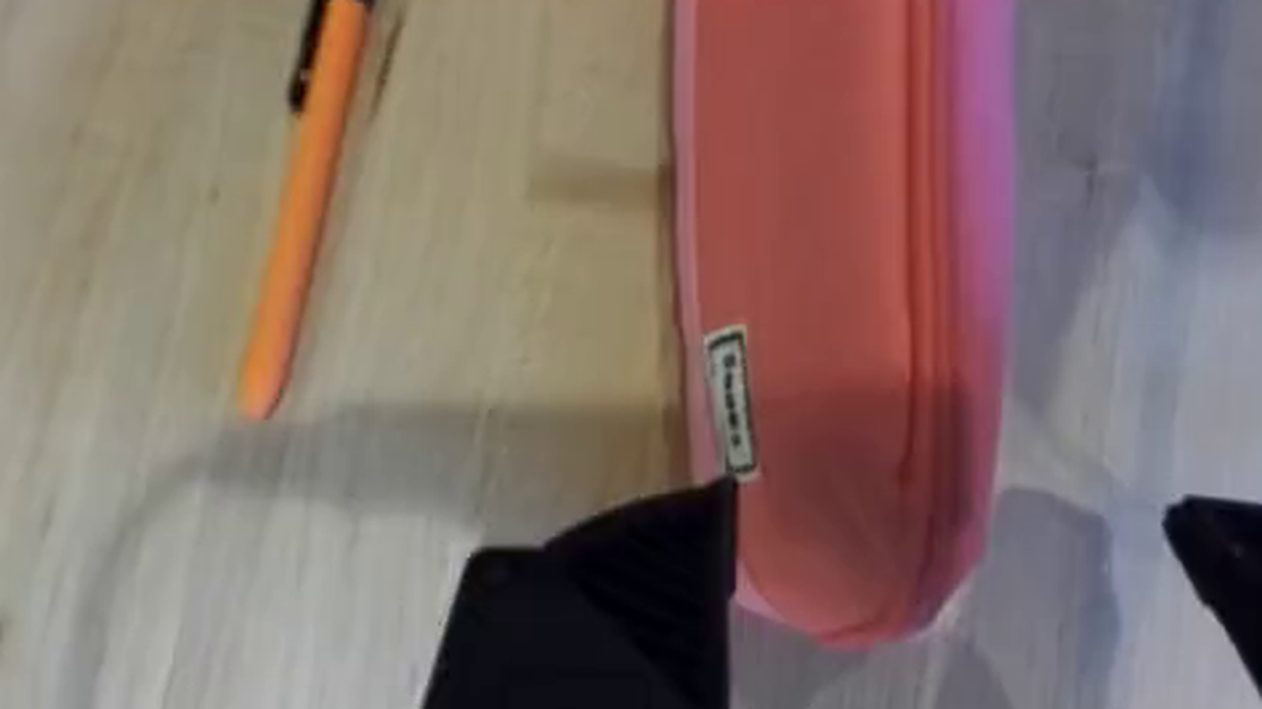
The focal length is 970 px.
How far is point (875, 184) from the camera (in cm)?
19.0
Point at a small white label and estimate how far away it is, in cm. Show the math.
Position in the image: (726, 343)
Endpoints: (724, 331), (738, 479)
Apparent size = √((738 − 724)² + (479 − 331)²) = 149 px
Real size ≈ 3.6 cm
Distance = focal length × real size / apparent size = 970 × 3.6 / 149 = 23.4 cm
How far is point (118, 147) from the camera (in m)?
0.254
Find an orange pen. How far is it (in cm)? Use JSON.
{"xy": [336, 33], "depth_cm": 25.9}
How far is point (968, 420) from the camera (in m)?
0.186
